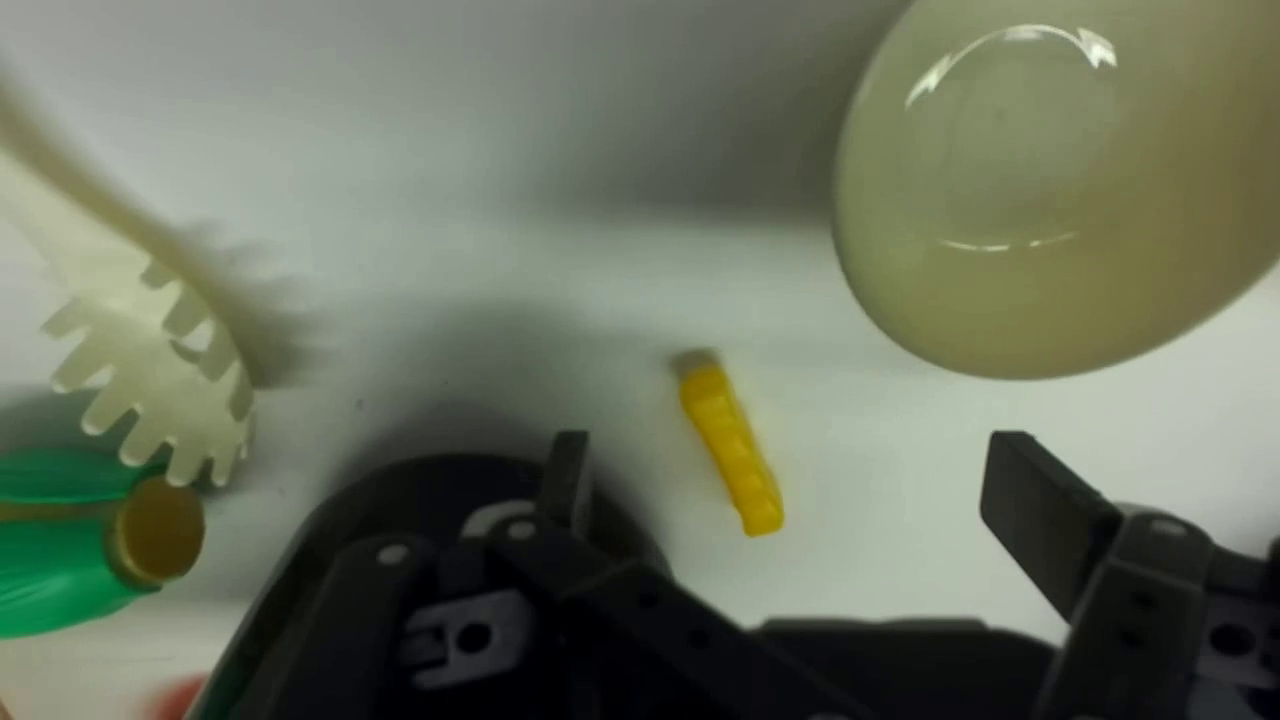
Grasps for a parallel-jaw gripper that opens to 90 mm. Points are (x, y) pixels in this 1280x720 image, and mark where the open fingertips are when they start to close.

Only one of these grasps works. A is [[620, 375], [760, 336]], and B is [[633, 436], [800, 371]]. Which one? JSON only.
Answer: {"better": "B", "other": "slips"}

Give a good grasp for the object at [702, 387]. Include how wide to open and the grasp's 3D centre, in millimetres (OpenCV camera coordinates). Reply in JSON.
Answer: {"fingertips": [[676, 474], [801, 433]], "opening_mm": 36, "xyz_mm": [26, 25, 197]}

